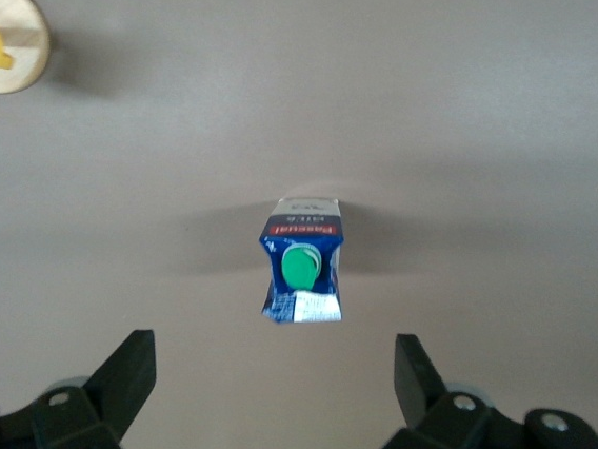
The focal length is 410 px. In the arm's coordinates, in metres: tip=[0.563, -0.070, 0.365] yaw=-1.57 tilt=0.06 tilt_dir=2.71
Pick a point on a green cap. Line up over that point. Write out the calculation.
Green cap: pixel (301, 260)
Where the gripper would land: (293, 249)
Error right in the picture ~ 0.007 m
Error up in the picture ~ -0.008 m
Picture right, in the arm's axes = (cos(yaw), sin(yaw)) = (cos(-1.57), sin(-1.57)) = (0.001, -1.000)
Picture up, in the arm's axes = (-sin(yaw), cos(yaw)) = (1.000, 0.001)
Move = error right * picture right + error up * picture up = 0.007 * (0.001, -1.000) + (-0.008) * (1.000, 0.001) = (-0.008, -0.007) m
Target = tip + move = (0.563, -0.070) + (-0.008, -0.007) = (0.555, -0.077) m
Distance to move = sqrt((-0.008)**2 + (-0.007)**2) = 0.011 m
Lined up already (within 0.02 m)? 0.011 < 0.02, so yes
